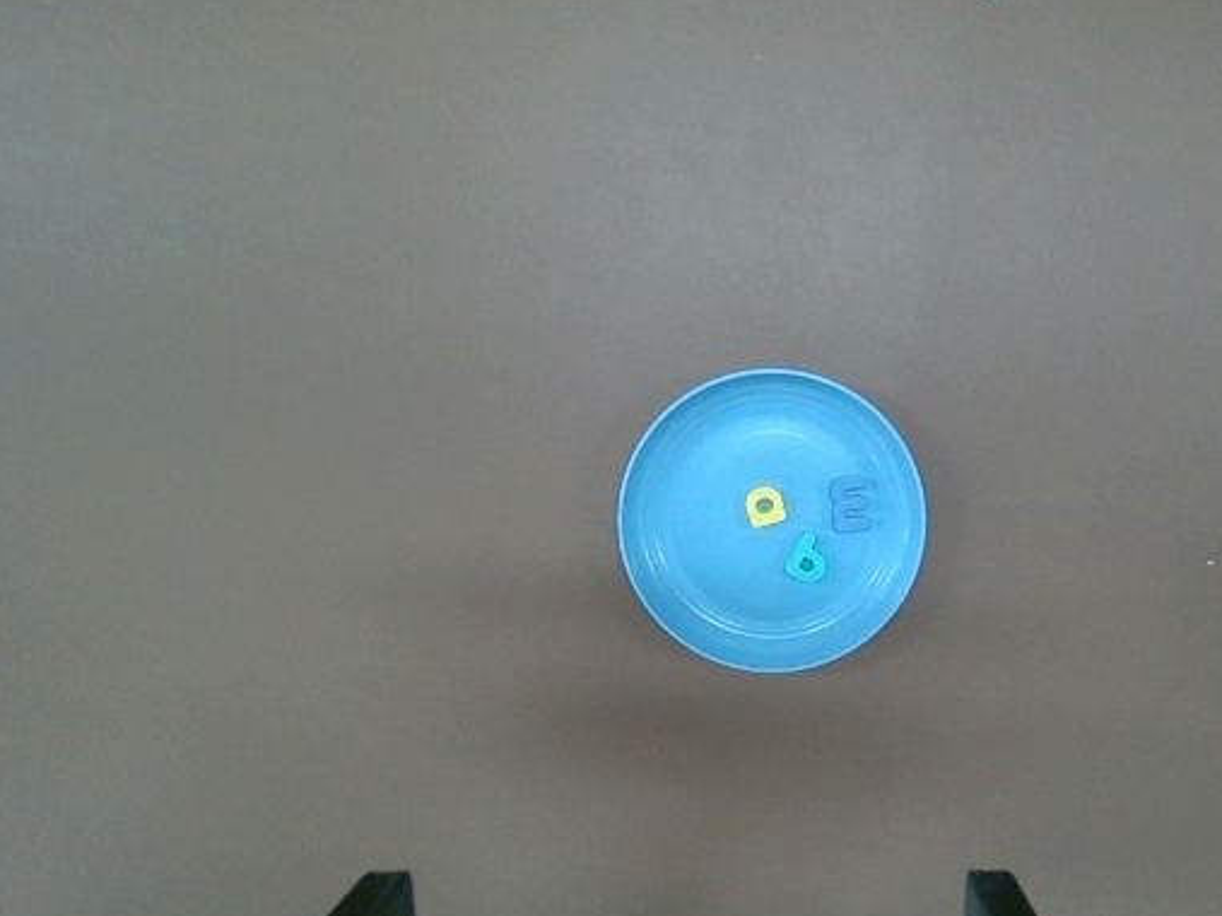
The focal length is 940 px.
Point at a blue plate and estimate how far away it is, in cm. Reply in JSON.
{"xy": [774, 505], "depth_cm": 61.3}
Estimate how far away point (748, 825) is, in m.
0.666
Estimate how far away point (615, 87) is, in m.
0.576
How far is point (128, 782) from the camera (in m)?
0.667
